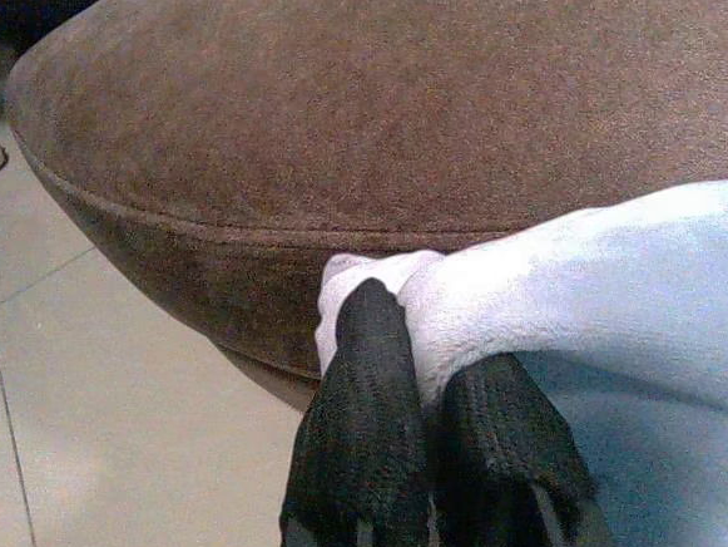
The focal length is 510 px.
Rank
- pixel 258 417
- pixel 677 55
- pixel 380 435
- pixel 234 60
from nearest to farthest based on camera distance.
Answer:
pixel 380 435 → pixel 677 55 → pixel 234 60 → pixel 258 417

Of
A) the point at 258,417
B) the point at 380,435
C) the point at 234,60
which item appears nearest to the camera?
the point at 380,435

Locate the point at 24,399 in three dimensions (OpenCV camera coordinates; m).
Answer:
(-0.430, 0.160, 0.651)

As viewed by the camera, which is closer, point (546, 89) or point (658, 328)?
point (658, 328)

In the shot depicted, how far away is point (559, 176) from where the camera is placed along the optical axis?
0.543 feet

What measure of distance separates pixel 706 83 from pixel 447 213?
91 mm

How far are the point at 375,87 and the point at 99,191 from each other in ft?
0.484

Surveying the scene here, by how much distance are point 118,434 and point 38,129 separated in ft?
1.348

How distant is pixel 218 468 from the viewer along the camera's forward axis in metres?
0.532

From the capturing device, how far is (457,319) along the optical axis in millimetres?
73

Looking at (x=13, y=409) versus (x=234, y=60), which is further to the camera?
(x=13, y=409)

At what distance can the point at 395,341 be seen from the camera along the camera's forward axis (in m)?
0.073

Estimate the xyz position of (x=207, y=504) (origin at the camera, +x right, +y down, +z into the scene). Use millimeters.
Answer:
(-157, 233, 515)

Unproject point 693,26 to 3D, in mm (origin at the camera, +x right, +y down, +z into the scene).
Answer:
(109, -81, 166)

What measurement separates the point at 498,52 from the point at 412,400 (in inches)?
6.10

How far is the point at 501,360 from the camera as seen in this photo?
0.069 metres

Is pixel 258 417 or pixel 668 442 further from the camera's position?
pixel 258 417

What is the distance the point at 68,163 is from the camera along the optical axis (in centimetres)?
26.3

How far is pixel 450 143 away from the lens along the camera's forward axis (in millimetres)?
177

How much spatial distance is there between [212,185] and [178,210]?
2.3cm

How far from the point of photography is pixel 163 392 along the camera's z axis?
60.1 centimetres

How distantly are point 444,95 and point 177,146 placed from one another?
116 mm

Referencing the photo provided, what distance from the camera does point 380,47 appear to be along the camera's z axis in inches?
7.80
